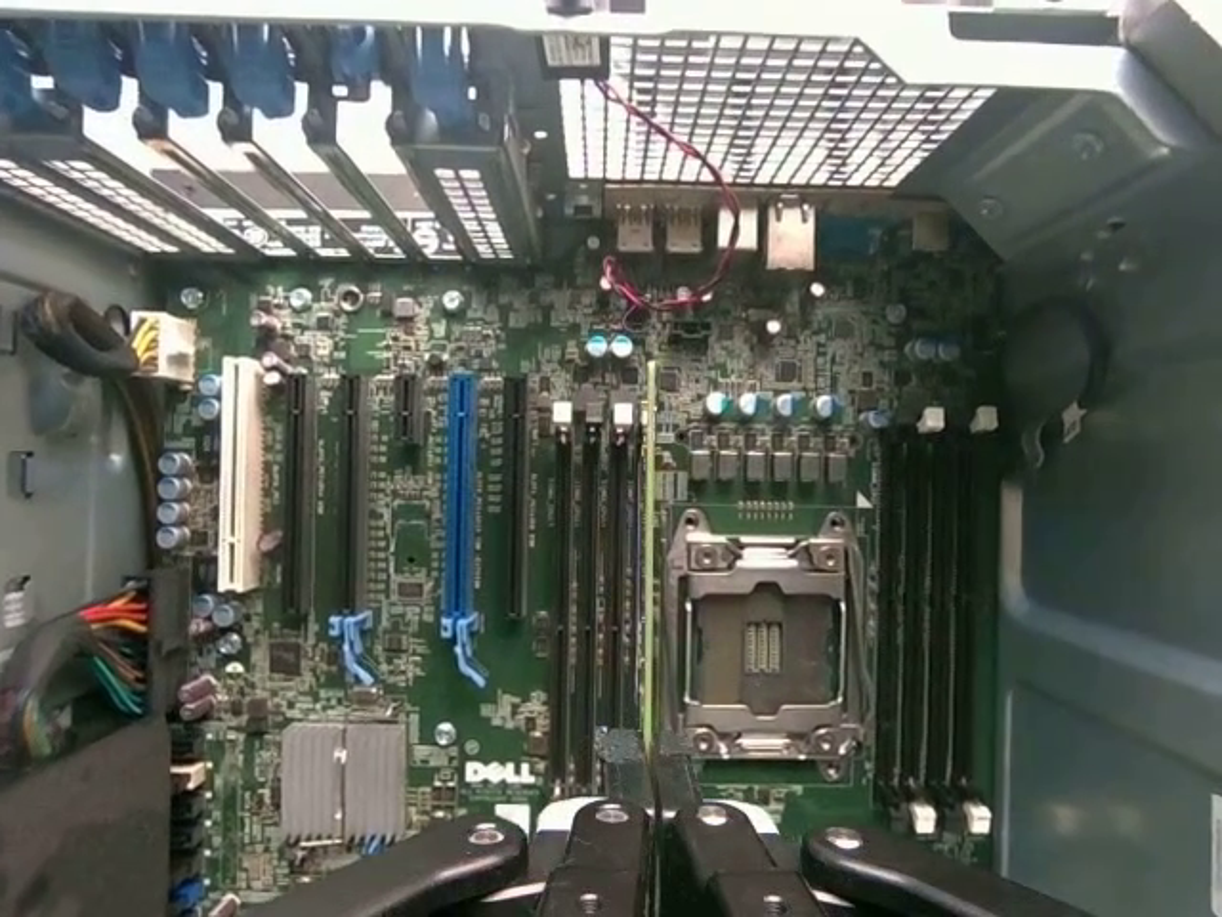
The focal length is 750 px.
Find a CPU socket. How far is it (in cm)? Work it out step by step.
Position in the image: (758, 648)
Edges: (763, 756), (765, 535)
Size in pixels = √((765 - 763)² + (756 - 535)²) = 221 px
True size ≈ 8.4 cm
Distance = focal length · true size / size in pixels = 750 · 8.4 / 221 = 28.5 cm
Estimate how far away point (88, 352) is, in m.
0.230
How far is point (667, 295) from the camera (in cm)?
29.0
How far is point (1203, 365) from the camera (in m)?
0.199
